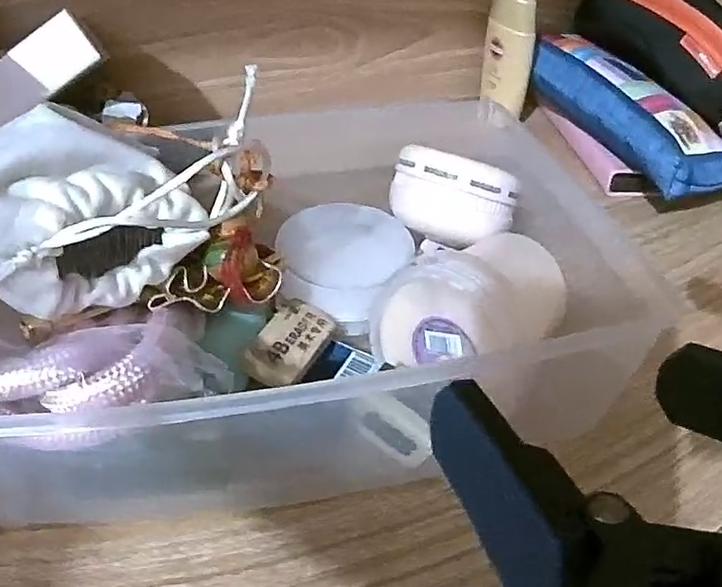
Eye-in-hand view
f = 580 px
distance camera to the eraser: 232 millimeters
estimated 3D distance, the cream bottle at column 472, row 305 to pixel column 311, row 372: 75 millimeters
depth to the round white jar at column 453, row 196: 247 millimeters
